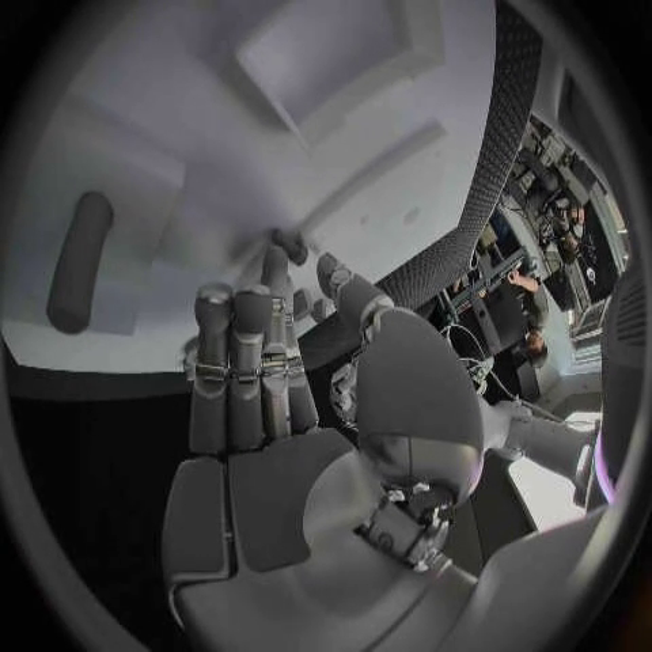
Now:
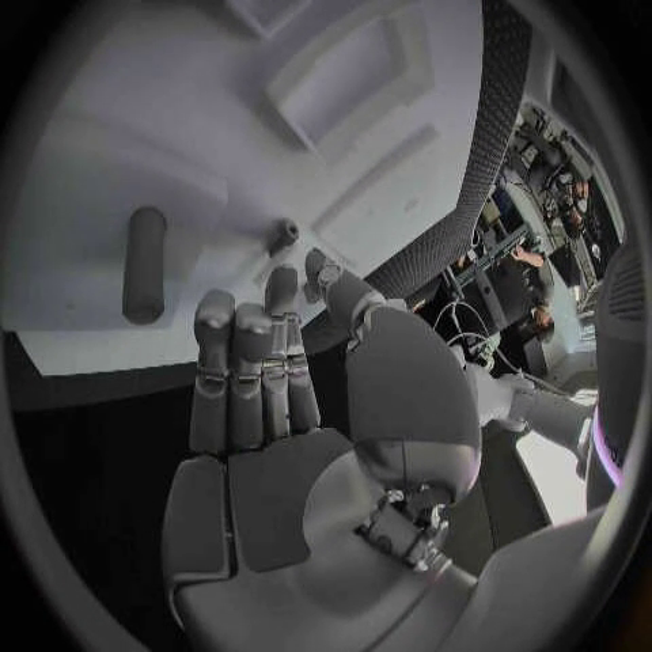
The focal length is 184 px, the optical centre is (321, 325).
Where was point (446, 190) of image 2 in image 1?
[449, 203]
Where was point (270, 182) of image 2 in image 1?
[244, 172]
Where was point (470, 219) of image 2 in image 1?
[471, 239]
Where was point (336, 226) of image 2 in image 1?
[324, 232]
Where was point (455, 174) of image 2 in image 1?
[460, 185]
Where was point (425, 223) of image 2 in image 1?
[426, 239]
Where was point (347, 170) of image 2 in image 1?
[338, 164]
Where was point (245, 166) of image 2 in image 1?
[212, 149]
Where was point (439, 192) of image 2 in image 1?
[442, 204]
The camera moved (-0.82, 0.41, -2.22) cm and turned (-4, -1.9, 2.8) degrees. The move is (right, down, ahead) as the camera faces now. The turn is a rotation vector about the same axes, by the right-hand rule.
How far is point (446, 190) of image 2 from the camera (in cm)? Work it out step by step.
Same point in image 1: (449, 203)
Lens distortion: too large to triangulate
Depth by eye ≈ 15.7 cm
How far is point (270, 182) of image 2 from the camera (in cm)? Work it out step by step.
Same point in image 1: (244, 172)
Lens distortion: too large to triangulate
Depth by eye ≈ 8.8 cm
